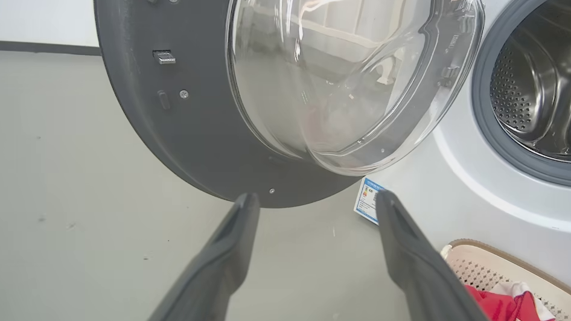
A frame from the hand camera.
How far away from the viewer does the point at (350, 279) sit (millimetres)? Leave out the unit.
635
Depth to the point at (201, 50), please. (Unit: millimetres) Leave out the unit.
246
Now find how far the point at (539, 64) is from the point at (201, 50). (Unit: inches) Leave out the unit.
30.9
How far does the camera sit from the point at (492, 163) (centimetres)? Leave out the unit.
50.8
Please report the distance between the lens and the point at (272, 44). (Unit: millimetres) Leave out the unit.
259
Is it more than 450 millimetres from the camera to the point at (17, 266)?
Yes.
